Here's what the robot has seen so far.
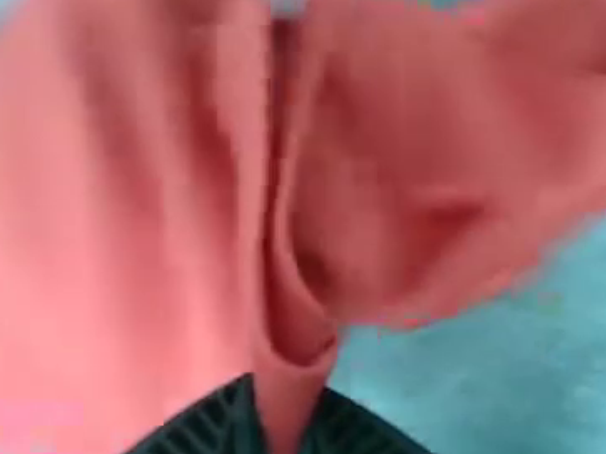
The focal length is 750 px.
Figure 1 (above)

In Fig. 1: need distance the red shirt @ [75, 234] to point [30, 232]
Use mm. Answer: around 19 mm
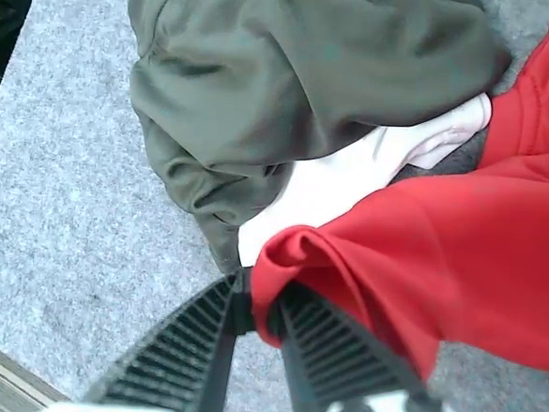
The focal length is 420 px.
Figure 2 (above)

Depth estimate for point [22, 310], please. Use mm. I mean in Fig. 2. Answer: around 335 mm
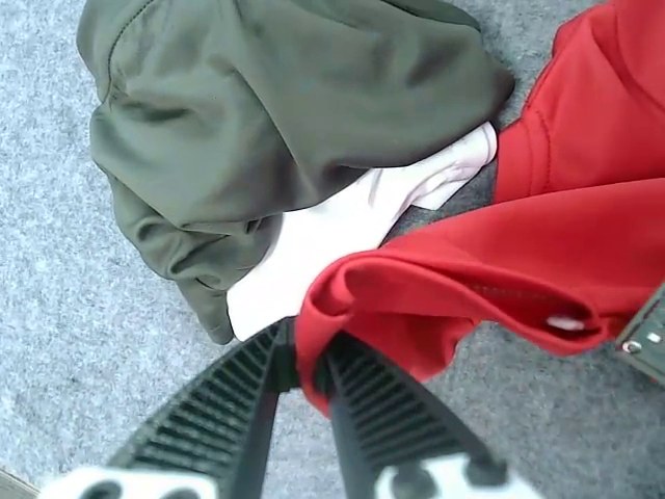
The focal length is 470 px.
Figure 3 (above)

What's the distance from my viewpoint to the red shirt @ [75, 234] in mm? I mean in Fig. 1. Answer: around 209 mm
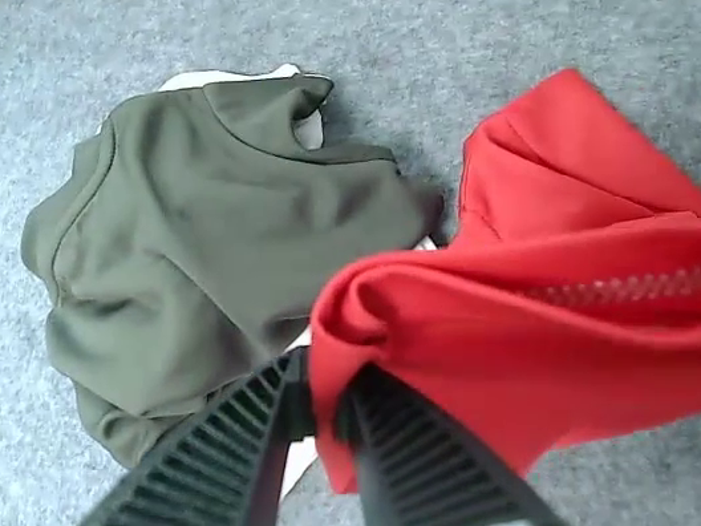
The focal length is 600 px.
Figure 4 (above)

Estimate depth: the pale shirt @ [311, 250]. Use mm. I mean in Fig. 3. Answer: around 235 mm
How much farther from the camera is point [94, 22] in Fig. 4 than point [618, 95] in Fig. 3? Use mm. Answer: 202 mm
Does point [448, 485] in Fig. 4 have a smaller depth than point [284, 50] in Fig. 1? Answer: yes
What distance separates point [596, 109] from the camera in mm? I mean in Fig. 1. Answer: around 176 mm
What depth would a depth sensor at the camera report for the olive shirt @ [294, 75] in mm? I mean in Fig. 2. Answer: around 203 mm
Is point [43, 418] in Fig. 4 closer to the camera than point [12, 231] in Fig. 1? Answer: no
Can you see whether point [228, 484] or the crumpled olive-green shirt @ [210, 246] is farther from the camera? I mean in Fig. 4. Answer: the crumpled olive-green shirt @ [210, 246]
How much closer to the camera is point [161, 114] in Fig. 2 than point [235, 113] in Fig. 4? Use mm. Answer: 65 mm
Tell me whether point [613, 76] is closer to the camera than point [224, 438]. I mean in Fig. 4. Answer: no
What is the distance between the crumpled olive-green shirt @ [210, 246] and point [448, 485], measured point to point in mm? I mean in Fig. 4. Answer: around 198 mm
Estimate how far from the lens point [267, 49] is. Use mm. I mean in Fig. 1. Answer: around 186 mm
